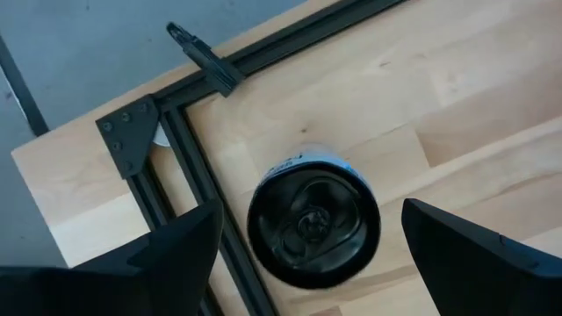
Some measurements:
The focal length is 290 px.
the black frame rail seen at x=190, y=150 from gripper fingertips = 19 centimeters
